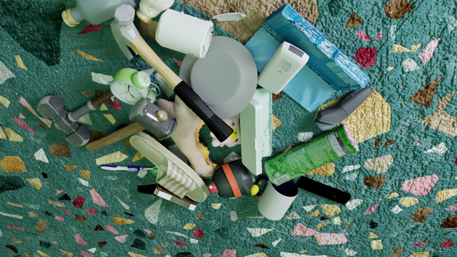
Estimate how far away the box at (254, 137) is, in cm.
78.0
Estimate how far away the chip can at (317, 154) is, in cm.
80.4
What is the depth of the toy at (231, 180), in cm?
85.3
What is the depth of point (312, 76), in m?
0.65
